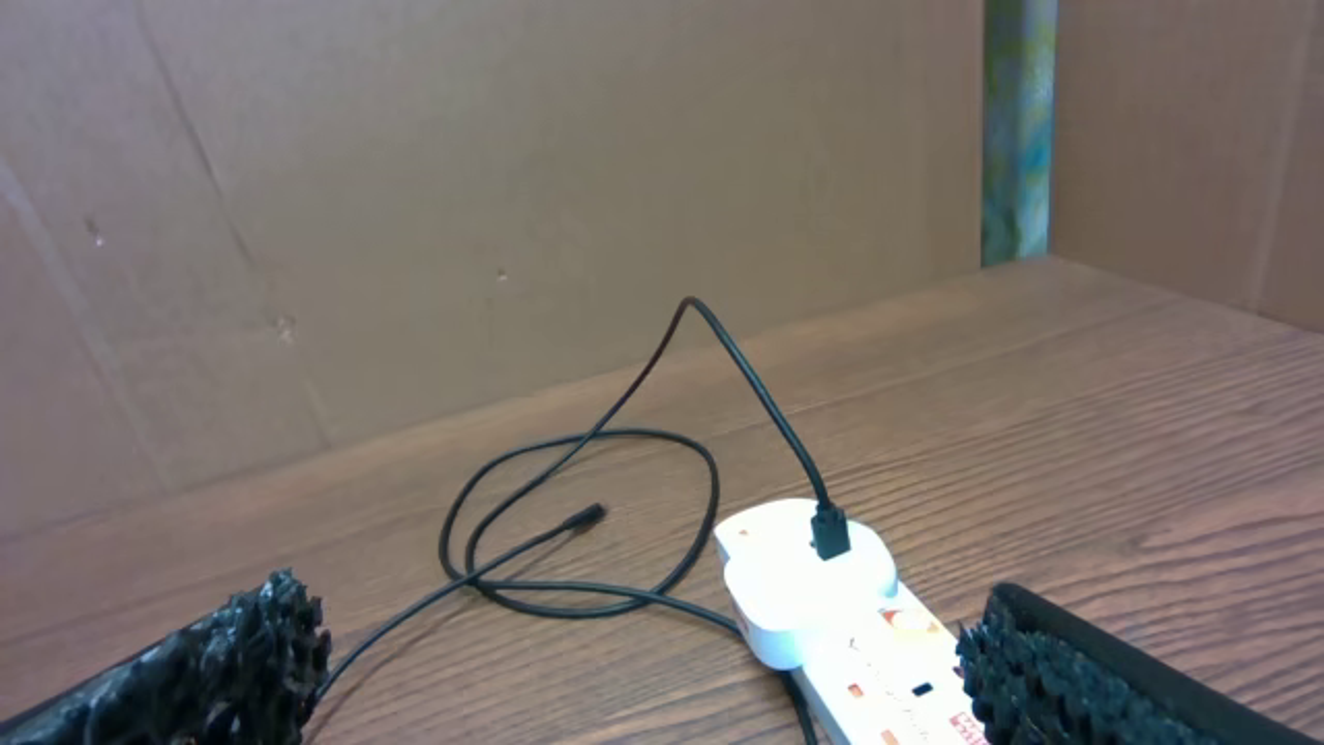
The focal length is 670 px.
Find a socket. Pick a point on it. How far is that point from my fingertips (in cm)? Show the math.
Where the fingertips would meet: at (655, 616), depth ≈ 9.5 cm
Socket: at (880, 652), depth ≈ 26.6 cm
Ahead = object depth - fingertip depth = 26.6 - 9.5 = 17.1 cm
Right of the fingertips ≈ 8.9 cm
Down from the fingertips ≈ 7.8 cm
Distance = sqrt(ahead^2 + right^2 + down^2) = sqrt(17.1^2 + 8.9^2 + 7.8^2) = 20.8 cm
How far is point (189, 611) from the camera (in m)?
0.433
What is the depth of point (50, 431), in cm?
56.2
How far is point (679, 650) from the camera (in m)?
0.323
